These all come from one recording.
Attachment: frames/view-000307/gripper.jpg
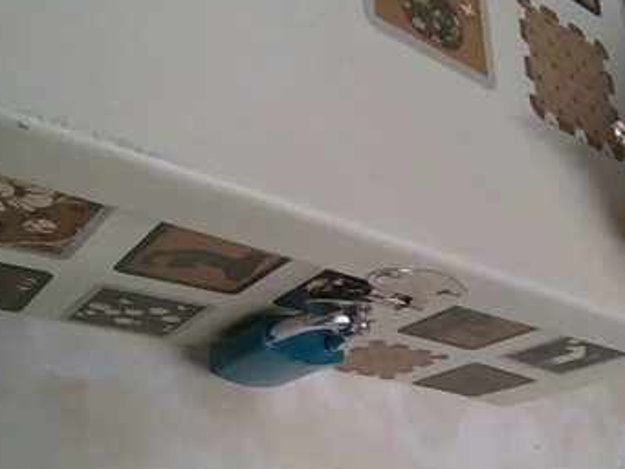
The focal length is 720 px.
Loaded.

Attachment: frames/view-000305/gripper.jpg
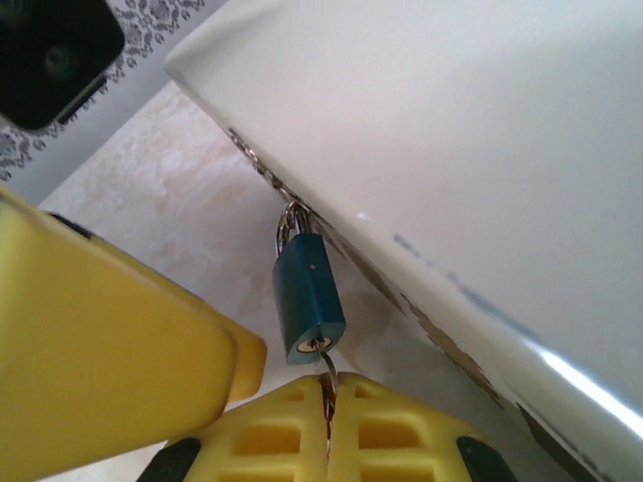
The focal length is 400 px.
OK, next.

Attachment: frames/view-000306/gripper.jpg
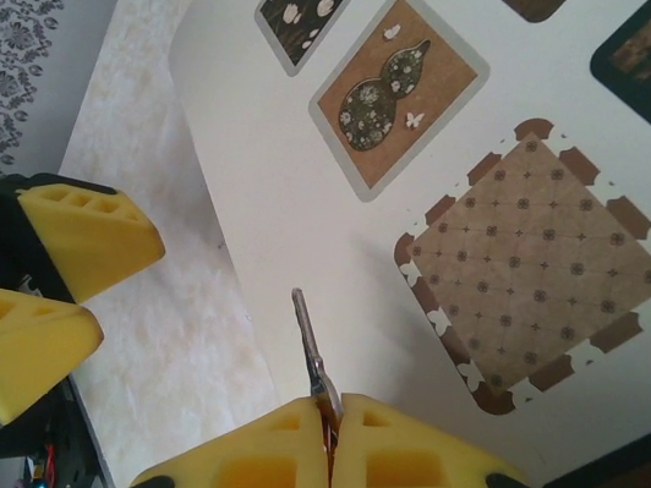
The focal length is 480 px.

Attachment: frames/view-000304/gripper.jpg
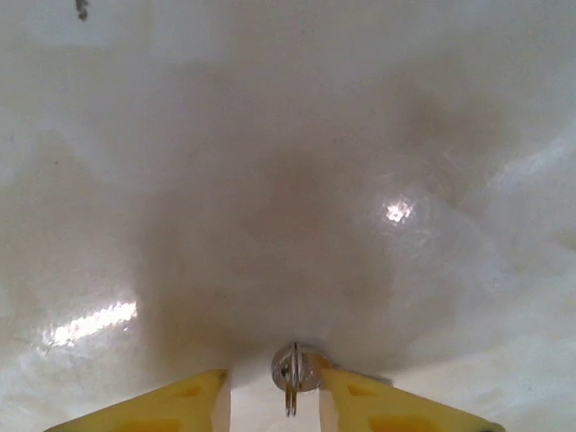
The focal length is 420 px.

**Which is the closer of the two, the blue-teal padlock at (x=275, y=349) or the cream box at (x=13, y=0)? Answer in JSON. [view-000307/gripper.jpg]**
{"value": "cream box"}

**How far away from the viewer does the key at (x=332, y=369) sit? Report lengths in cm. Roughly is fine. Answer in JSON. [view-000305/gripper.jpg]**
{"value_cm": 9}

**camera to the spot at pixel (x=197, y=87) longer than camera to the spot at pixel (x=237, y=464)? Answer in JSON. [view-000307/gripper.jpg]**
{"value": false}

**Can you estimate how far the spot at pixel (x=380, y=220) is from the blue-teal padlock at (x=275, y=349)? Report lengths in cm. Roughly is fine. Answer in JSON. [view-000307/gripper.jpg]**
{"value_cm": 5}

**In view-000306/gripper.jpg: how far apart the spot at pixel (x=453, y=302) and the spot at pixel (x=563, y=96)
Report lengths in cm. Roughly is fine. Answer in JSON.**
{"value_cm": 4}

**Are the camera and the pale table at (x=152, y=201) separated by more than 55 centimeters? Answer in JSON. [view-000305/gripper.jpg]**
{"value": false}

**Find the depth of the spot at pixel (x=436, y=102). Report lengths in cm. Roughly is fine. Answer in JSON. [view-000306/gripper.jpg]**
{"value_cm": 10}

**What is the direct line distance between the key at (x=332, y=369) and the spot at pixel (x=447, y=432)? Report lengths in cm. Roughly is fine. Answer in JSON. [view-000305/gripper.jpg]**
{"value_cm": 3}

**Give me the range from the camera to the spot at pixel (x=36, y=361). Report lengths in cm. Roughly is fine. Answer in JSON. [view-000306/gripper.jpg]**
{"value_cm": 15}

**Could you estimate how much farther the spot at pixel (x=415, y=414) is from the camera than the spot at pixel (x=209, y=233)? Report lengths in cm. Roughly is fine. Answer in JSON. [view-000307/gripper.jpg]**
{"value_cm": 10}

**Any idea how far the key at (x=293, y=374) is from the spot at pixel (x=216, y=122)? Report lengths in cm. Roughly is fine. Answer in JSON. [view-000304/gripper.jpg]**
{"value_cm": 6}

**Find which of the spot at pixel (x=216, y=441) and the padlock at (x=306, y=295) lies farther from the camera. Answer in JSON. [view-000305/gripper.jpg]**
{"value": "padlock at (x=306, y=295)"}

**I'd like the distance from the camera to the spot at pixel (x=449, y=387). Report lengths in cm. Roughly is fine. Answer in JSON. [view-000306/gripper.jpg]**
{"value_cm": 9}

